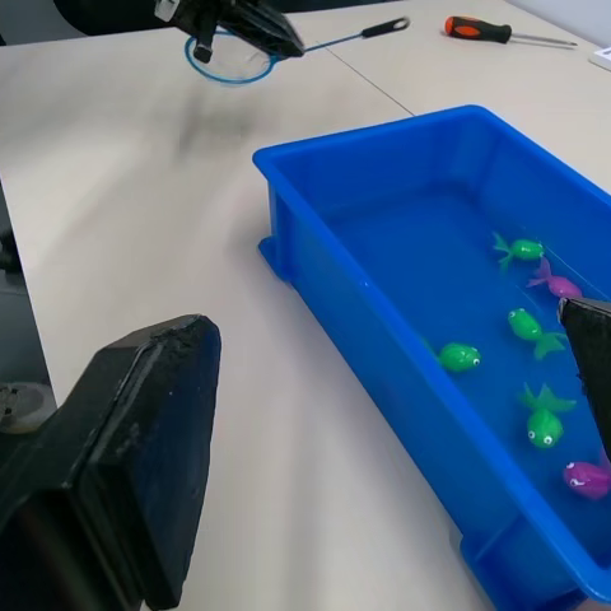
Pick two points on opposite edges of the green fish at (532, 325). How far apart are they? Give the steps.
Actual span ≈ 3.4 cm
Edge pixels: (518, 309), (554, 350)
Span in pixels = √((554 - 518)² + (350 - 309)²) = 55 px
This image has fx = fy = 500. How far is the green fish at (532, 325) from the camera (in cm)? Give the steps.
Distance = focal length × actual span / span in pixels = 500 × 3.4 / 55 = 30.9 cm
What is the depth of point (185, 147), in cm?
46.1
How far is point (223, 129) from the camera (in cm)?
48.4
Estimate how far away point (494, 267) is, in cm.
36.5
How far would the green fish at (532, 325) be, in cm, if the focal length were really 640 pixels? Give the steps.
Distance = focal length × actual span / span in pixels = 640 × 3.4 / 55 = 39.6 cm
